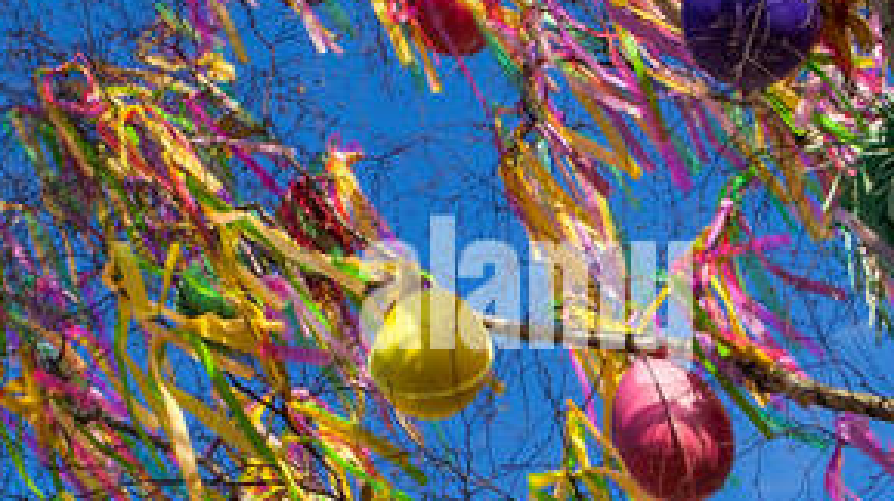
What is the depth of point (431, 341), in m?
3.484
